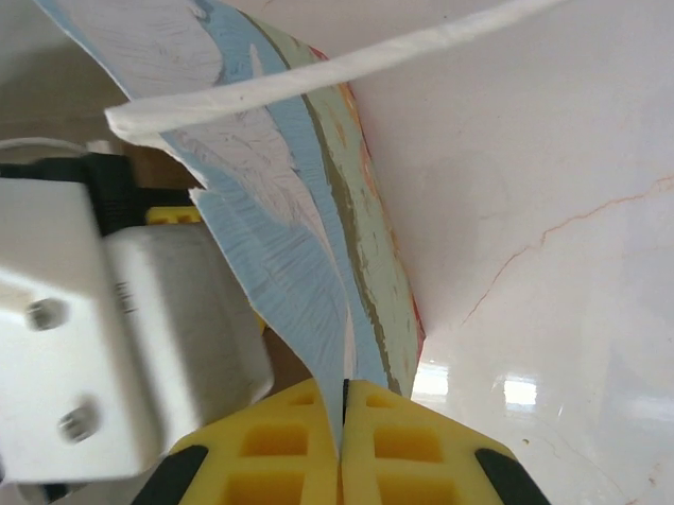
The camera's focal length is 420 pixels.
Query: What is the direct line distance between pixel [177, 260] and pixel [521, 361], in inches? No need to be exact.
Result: 12 inches
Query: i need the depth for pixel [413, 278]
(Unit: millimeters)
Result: 316 millimeters
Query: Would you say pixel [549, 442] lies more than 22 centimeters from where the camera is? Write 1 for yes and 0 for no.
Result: 1
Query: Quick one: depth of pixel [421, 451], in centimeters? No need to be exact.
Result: 7 centimeters
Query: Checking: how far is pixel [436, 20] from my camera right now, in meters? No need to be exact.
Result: 0.28 meters
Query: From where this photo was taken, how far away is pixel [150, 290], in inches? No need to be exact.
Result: 3 inches
